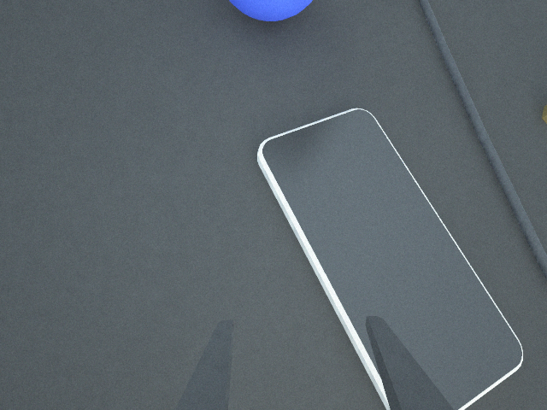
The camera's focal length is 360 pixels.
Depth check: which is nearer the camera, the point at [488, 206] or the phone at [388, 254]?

the phone at [388, 254]

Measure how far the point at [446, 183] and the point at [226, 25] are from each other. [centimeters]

approximately 16.4 centimeters

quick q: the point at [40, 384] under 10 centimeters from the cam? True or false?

false

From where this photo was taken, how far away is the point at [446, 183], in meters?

approximately 0.210 meters

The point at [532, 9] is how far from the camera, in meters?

approximately 0.283 meters

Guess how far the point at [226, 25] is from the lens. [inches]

approximately 8.9 inches

